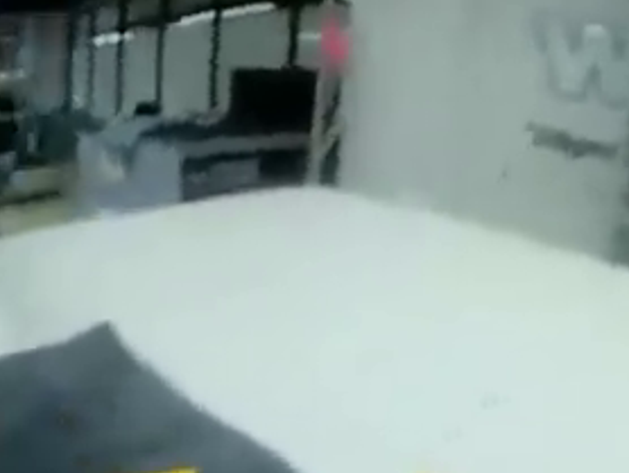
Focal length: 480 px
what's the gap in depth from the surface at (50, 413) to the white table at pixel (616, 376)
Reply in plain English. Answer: The gap is 11.6 cm.
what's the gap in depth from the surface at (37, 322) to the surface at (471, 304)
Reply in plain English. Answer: The gap is 13.8 cm.
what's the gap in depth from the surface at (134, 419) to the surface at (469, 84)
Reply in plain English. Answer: The gap is 216.2 cm.
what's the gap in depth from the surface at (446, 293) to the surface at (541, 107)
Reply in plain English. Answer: The gap is 166.7 cm.
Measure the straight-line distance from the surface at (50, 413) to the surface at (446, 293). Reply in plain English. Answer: Around 46.9 cm, point to point.
